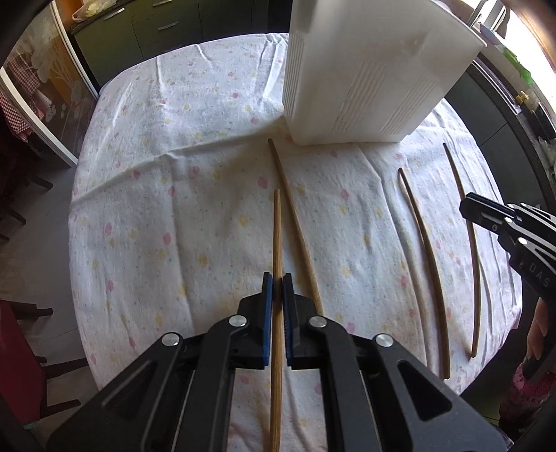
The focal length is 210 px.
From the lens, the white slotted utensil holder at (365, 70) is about 0.099 meters away.
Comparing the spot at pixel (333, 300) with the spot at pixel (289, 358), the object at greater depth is the spot at pixel (333, 300).
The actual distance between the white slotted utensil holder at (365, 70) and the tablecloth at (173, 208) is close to 0.171 meters.
